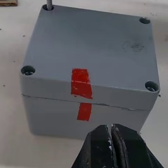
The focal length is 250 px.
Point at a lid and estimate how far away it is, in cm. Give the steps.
Pixel: (92, 49)
Endpoints: (28, 48), (157, 65)
Apparent size = √((157 - 28)² + (65 - 48)²) = 130 px
Physical size ≈ 7.5 cm
Depth = focal length × physical size / apparent size = 250 × 7.5 / 130 = 14.4 cm
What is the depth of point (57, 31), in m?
0.155
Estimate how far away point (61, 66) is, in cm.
13.7
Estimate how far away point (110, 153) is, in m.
0.075
